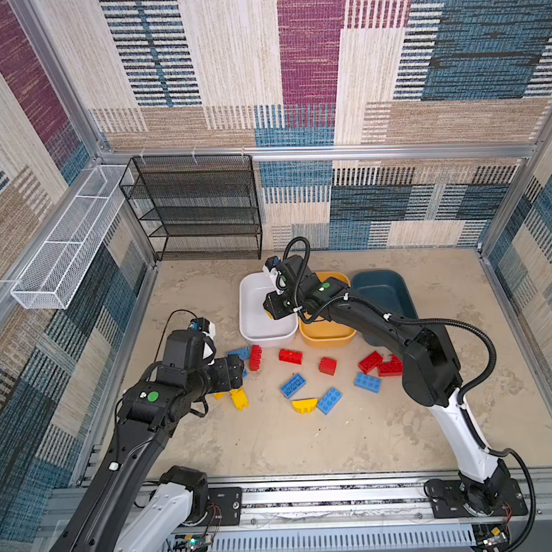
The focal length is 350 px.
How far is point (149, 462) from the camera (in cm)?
47.5
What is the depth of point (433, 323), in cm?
59.5
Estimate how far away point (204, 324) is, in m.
0.690
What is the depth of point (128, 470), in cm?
44.9
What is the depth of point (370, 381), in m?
0.916
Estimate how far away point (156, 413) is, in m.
0.490
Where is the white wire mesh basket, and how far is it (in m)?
(103, 193), 0.912 m
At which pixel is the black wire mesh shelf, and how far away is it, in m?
(189, 207), 1.122 m
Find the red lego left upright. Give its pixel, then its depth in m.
(256, 351), 0.968 m
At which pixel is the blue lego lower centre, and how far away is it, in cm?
(331, 398), 88.7 cm
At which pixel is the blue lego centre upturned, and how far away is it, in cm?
(294, 384), 90.8 cm
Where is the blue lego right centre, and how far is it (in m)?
(365, 382), 0.913 m
